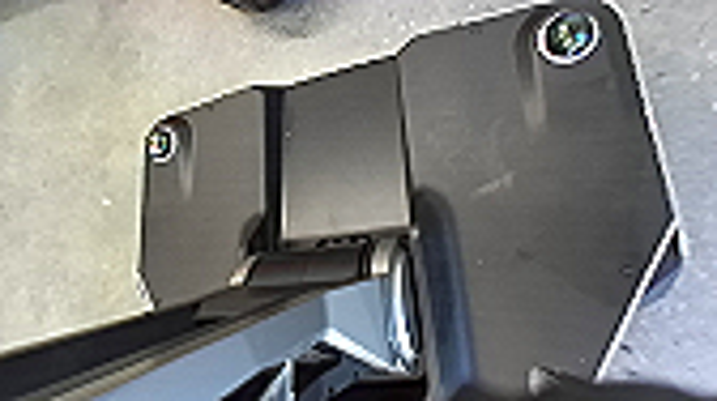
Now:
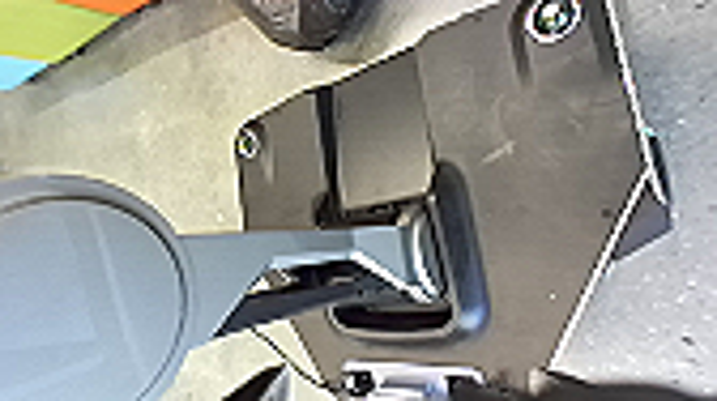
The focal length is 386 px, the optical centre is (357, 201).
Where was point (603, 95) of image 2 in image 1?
[623, 133]
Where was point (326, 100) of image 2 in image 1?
[275, 103]
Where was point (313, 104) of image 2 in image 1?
[259, 104]
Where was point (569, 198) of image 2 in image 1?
[580, 247]
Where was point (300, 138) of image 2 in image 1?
[237, 144]
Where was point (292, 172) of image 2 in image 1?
[220, 185]
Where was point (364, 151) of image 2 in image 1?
[318, 169]
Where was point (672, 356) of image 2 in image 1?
out of view
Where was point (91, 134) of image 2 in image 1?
out of view
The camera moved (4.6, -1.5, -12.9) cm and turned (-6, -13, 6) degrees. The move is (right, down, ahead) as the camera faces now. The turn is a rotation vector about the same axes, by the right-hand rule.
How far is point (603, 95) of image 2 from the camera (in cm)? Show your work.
Match in image 1: (623, 133)
Lens distortion: small
With the camera's turn undone = (623, 133) rotated by (6, 13, -6) degrees = (778, 30)
Shift in x = 778 - 603 = 175 px
Pixels from centre = 778 - 357 = 421 px
Depth = (focal length * move right - pixels from centre * move ahead) / shift = (386 * 4.6 - 421 * (-12.9)) / 175 = (1775.6 - (-5430.9)) / 175 = 7206.5 / 175 = 41.2 cm
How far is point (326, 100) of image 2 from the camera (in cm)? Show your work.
Match in image 1: (275, 103)
Lens distortion: small
With the camera's turn undone = (275, 103) rotated by (6, 13, -6) degrees = (351, 66)
Shift in y = 66 - 100 = -34 px
Pixels from centre = 66 - 201 = -135 px
Depth = (focal length * move down - pixels from centre * move ahead) / shift = (386 * (-1.5) - (-135) * (-12.9)) / (-34) = (-579 - 1741.5) / (-34) = -2320.5 / (-34) = 68.2 cm
